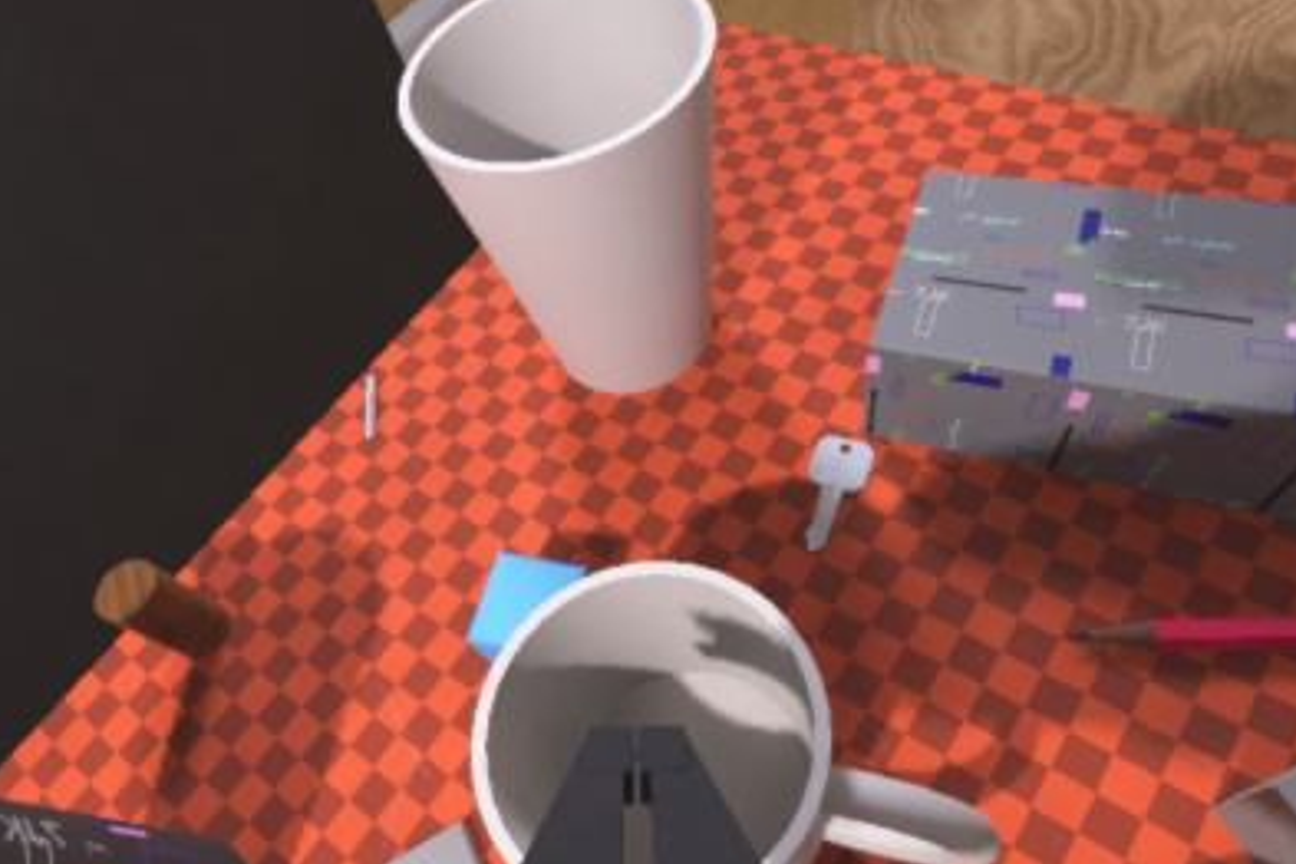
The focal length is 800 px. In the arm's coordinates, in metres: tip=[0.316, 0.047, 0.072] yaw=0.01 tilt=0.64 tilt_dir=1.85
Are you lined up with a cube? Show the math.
Cube: pixel (516, 598)
Spot straight below the gripper: (682, 795)
Error right in the picture ≈ -0.043 m
Error up in the picture ≈ 0.055 m
Picture right, in the arm's axes = (cos(yaw), sin(yaw)) = (cos(0.01), sin(0.01)) = (1.000, 0.010)
Picture up, in the arm's axes = (-sin(yaw), cos(yaw)) = (-0.010, 1.000)
Move = error right × picture right + error up × picture up = -0.043 × (1.000, 0.010) + 0.055 × (-0.010, 1.000) = (-0.044, 0.055) m
Goal = tip + move = (0.316, 0.047) + (-0.044, 0.055) = (0.272, 0.102) m
Length of the move = √((-0.044)² + 0.055²) = 0.070 m
Lined up (within 0.02 m)? 0.070 ≥ 0.02, so no
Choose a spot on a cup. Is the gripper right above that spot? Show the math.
Cup: pixel (608, 206)
Spot straight below the gripper: (682, 795)
Error right in the picture ≈ 0.000 m
Error up in the picture ≈ 0.138 m
Picture right, in the arm's axes = (cos(yaw), sin(yaw)) = (cos(0.01), sin(0.01)) = (1.000, 0.010)
Picture up, in the arm's axes = (-sin(yaw), cos(yaw)) = (-0.010, 1.000)
Move = error right × picture right + error up × picture up = 0.000 × (1.000, 0.010) + 0.138 × (-0.010, 1.000) = (-0.001, 0.138) m
Goal = tip + move = (0.316, 0.047) + (-0.001, 0.138) = (0.315, 0.185) m
Length of the move = √((-0.001)² + 0.138²) = 0.138 m
Lined up (within 0.02 m)? 0.138 ≥ 0.02, so no
